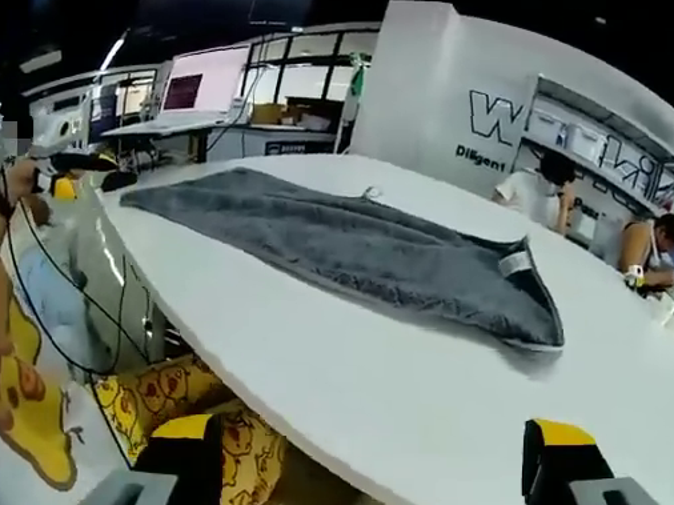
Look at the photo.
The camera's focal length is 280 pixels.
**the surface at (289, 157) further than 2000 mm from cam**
No

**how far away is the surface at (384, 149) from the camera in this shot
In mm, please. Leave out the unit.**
2935

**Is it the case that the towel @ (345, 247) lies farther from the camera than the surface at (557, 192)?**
No

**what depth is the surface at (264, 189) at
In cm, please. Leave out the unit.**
54

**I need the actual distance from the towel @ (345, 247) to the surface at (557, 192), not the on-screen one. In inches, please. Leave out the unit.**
73

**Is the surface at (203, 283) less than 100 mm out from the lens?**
No

